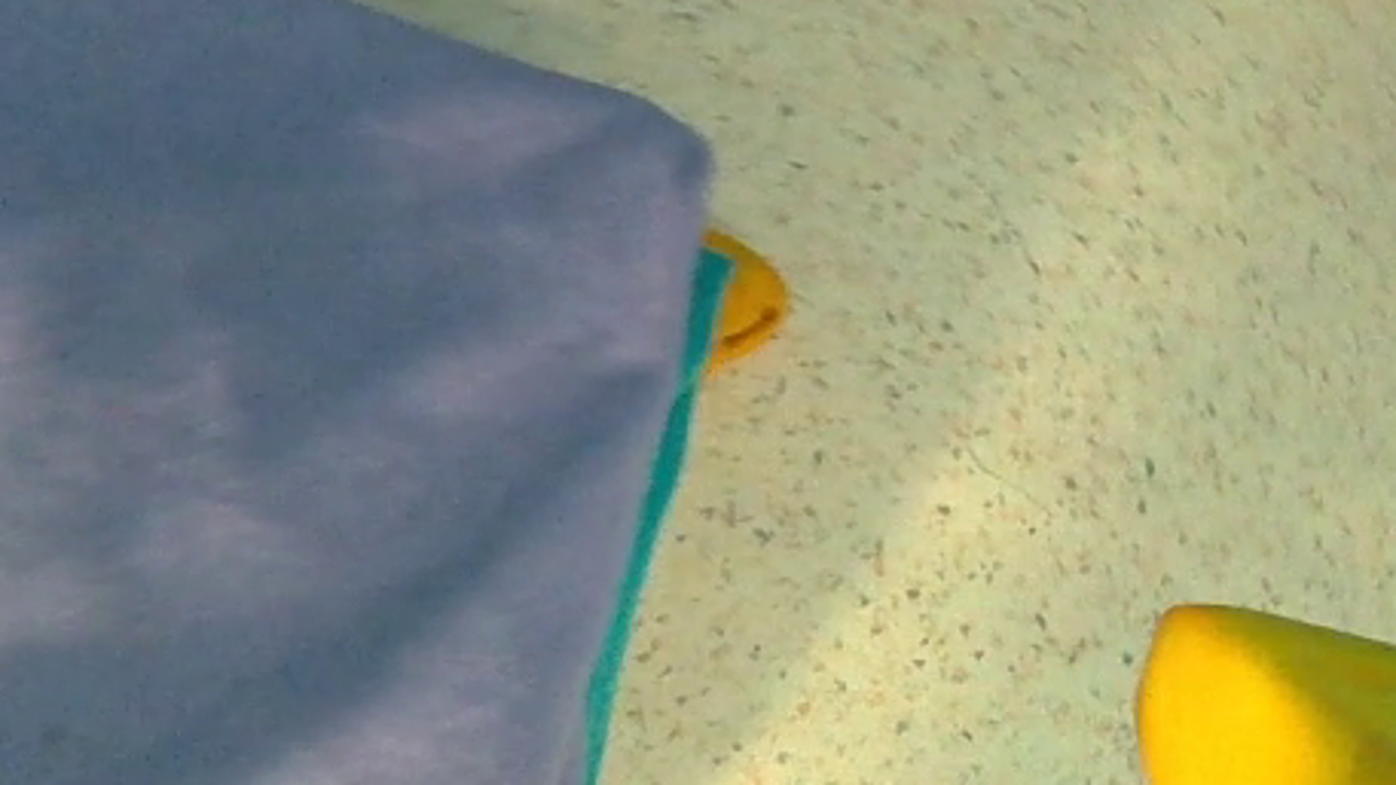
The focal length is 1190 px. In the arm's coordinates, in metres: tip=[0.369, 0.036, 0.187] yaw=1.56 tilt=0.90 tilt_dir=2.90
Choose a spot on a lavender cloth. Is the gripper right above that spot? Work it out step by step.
Lavender cloth: at (71, 279)
Where the gripper would land: (377, 699)
Gap right in the picture ≈ -0.052 m
Gap up in the picture ≈ 0.060 m
Picture right, in the arm's axes = (cos(yaw), sin(yaw)) = (cos(1.56), sin(1.56)) = (0.011, 1.000)
Picture up, in the arm's axes = (-sin(yaw), cos(yaw)) = (-1.000, 0.011)
Move = gap right × picture right + gap up × picture up = -0.052 × (0.011, 1.000) + 0.060 × (-1.000, 0.011) = (-0.061, -0.051) m
New position = tip + move = (0.369, 0.036) + (-0.061, -0.051) = (0.308, -0.015) m
Length of the move = √((-0.061)² + (-0.051)²) = 0.080 m
Lined up (within 0.02 m)? 0.080 ≥ 0.02, so no
